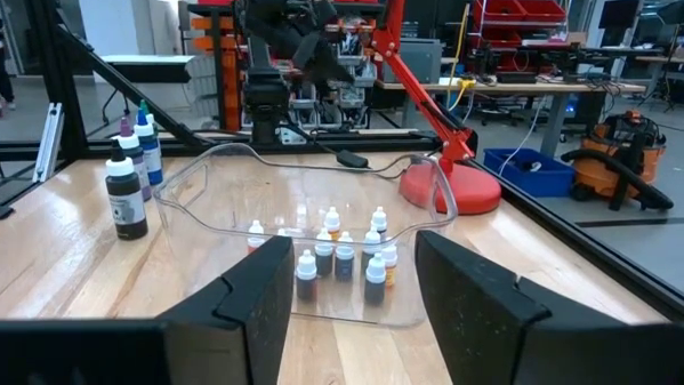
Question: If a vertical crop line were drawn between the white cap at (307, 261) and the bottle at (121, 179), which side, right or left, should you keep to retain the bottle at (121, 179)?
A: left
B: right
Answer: A

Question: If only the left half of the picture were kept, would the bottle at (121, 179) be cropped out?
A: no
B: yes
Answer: A

